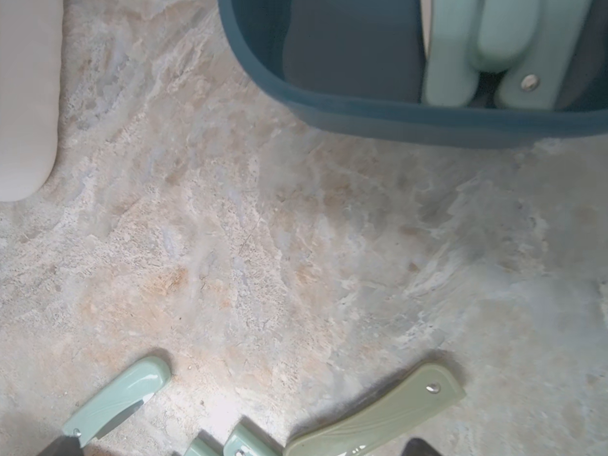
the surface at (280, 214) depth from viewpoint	19.8 cm.
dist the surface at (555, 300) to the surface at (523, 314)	1.5 cm.
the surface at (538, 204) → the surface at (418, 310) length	7.1 cm.
